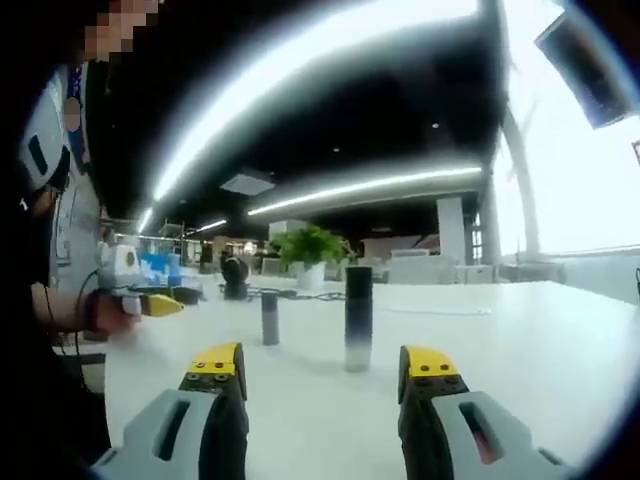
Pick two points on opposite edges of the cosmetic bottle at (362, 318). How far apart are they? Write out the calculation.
Physical size ≈ 3.0 cm
Opposite edges: (345, 318), (372, 319)
Size in the image = √((372 − 345)² + (319 − 318)²) = 27 px
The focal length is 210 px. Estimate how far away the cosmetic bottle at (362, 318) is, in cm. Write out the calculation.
Distance from the camera = focal length × physical size / size in the image = 210 × 3.0 / 27 = 23.3 cm
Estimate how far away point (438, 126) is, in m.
2.301
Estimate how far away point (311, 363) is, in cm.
23.3
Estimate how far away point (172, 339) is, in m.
0.240
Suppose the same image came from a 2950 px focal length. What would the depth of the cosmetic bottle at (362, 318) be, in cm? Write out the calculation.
Distance from the camera = focal length × physical size / size in the image = 2950 × 3.0 / 27 = 327.8 cm
